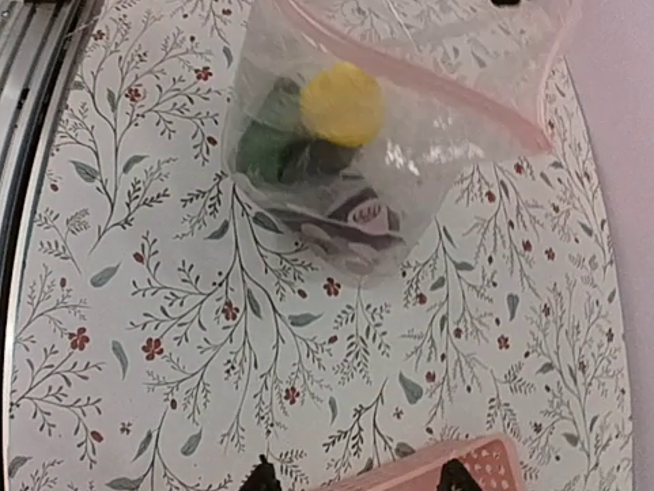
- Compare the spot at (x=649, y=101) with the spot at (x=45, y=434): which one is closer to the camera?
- the spot at (x=45, y=434)
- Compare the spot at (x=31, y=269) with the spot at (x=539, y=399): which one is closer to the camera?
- the spot at (x=31, y=269)
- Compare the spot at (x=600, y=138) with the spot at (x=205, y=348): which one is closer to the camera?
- the spot at (x=205, y=348)
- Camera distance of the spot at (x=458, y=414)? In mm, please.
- approx. 425 millimeters
